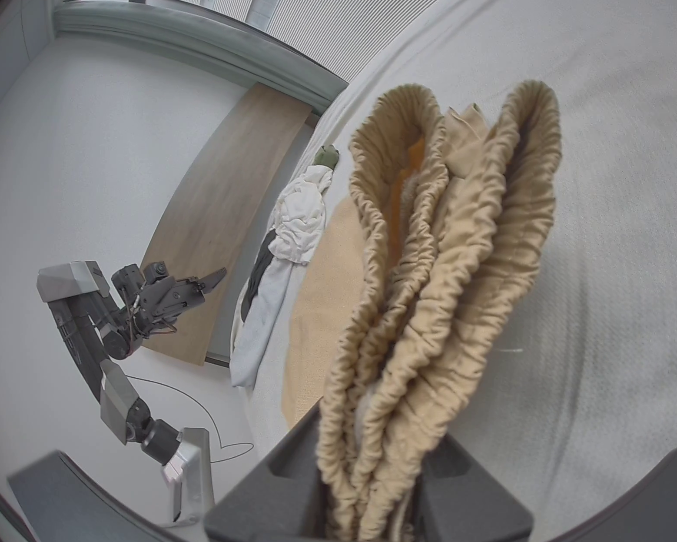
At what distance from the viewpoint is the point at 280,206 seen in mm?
472

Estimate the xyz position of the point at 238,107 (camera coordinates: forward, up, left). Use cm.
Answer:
(104.7, 89.6, 57.4)

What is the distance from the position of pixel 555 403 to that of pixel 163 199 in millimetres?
1296

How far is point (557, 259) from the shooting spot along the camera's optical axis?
2.77 inches

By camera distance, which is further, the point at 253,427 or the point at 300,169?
the point at 300,169

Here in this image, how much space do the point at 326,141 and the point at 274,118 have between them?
2.574 ft

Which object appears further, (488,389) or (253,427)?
(253,427)

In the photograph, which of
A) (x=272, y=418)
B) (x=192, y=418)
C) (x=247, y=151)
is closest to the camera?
(x=272, y=418)

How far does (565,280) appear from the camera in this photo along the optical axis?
0.07m

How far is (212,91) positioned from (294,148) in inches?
25.12

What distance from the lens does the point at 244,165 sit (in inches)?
40.68

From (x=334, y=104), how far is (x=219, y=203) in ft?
2.49

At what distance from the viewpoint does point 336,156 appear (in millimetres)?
459

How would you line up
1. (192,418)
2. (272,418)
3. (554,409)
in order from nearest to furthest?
(554,409) → (272,418) → (192,418)

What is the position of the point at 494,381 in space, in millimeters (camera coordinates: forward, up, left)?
(79, -49, -68)

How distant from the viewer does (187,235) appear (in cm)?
90.1

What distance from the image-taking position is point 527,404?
62 mm

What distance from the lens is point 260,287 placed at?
526mm

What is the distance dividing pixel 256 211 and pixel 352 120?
0.68 meters

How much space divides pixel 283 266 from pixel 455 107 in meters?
0.40

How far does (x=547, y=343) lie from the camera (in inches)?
2.55

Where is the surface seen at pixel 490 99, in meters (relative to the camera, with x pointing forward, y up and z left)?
(0.128, 0.138, -0.116)
